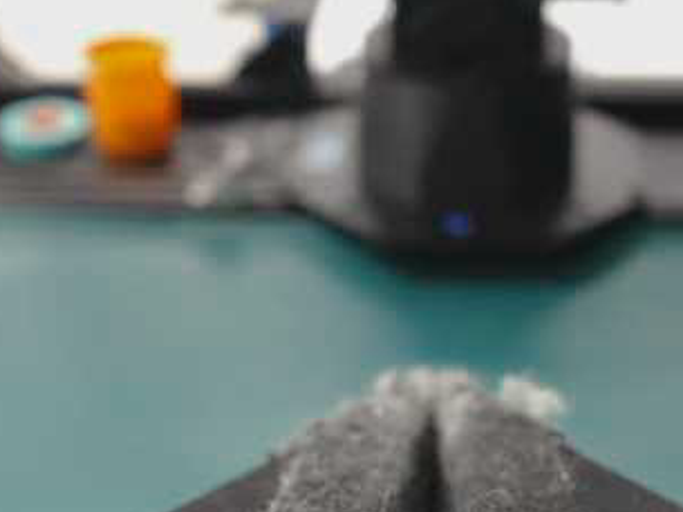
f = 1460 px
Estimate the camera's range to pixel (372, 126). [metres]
0.814
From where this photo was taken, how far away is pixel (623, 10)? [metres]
1.101
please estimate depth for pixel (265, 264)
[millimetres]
796
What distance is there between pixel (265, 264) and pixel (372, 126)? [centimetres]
9.8
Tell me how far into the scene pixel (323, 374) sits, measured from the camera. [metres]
0.699
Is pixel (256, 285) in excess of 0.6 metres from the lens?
yep
